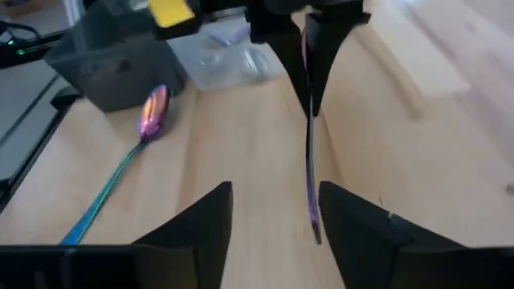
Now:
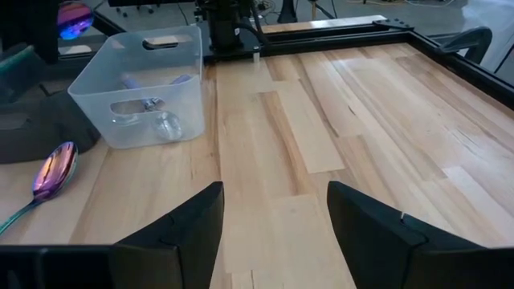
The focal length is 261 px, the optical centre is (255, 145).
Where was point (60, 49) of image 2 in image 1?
[130, 4]
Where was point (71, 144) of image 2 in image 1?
[164, 87]
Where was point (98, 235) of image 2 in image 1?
[208, 170]
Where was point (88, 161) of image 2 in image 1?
[180, 105]
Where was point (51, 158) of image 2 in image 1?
[150, 102]
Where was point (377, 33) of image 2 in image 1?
out of view
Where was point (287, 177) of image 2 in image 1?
[399, 104]
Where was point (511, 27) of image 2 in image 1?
out of view
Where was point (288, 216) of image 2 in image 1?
[411, 144]
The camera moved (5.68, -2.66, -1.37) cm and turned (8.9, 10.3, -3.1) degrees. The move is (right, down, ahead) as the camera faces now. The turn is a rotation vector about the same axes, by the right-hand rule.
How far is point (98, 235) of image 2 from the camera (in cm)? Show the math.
In image 1: (208, 170)
Lens distortion: small
Corrected for the turn = (208, 170) rotated by (-8.9, -10.3, 3.1) degrees = (153, 210)
Disparity in x = 153 - 98 = 55 px
Pixels from centre = 153 - 255 = -102 px
Depth = (focal length × move right - pixels from centre × move ahead) / disparity = (261 × 5.68 - (-102) × (-1.37)) / 55 = (1482.48 - 139.74) / 55 = 1342.74 / 55 = 24.4 cm
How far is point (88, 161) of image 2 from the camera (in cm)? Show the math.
In image 1: (180, 105)
Lens distortion: small
Corrected for the turn = (180, 105) rotated by (-8.9, -10.3, 3.1) degrees = (129, 139)
Disparity in x = 129 - 88 = 41 px
Pixels from centre = 129 - 255 = -126 px
Depth = (focal length × move right - pixels from centre × move ahead) / disparity = (261 × 5.68 - (-126) × (-1.37)) / 41 = (1482.48 - 172.62) / 41 = 1309.86 / 41 = 31.9 cm
